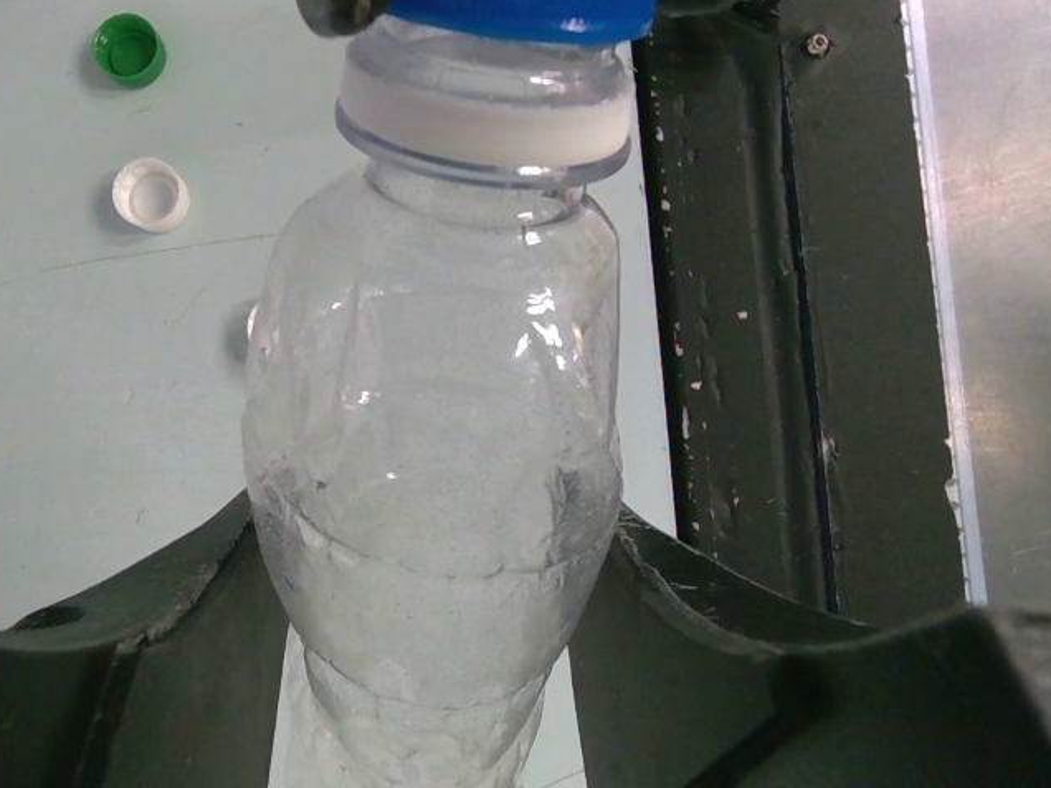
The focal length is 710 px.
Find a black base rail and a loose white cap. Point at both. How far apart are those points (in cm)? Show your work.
Black base rail: at (729, 324), depth ~ 32.2 cm
Loose white cap: at (152, 194), depth ~ 32.3 cm
Offset across the image ~ 26.9 cm
Depth offset = 32.3 - 32.2 = 0.1 cm
Straight-line distance = sqrt(offset across the image**2 + depth offset**2) = sqrt(26.9**2 + 0.1**2) = 26.9 cm
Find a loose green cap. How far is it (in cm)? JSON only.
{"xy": [129, 47], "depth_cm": 32.7}
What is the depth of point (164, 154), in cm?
32.9
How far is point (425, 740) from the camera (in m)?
0.099
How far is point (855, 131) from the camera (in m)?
0.323
